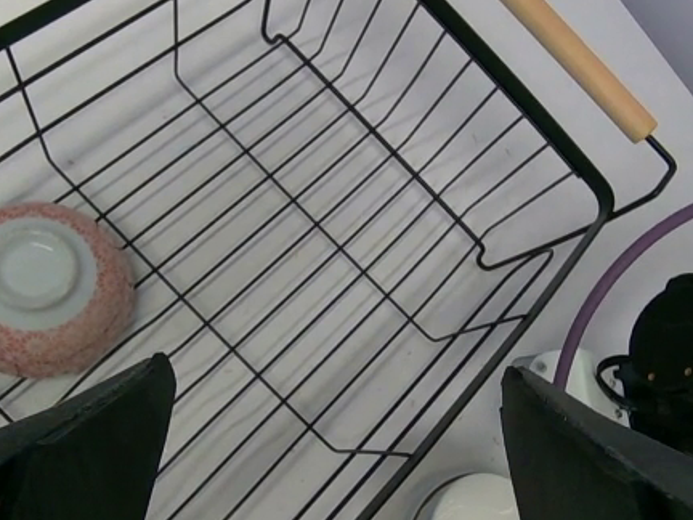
### A person stands in front of the camera, facing it. Which of their hands, right or left, is nearer to the wooden handle?
Options: right | left
left

### If the wrist camera were remounted upside down, on which side of the wooden handle would the gripper show up in its photos, right or left?
Options: right | left
right

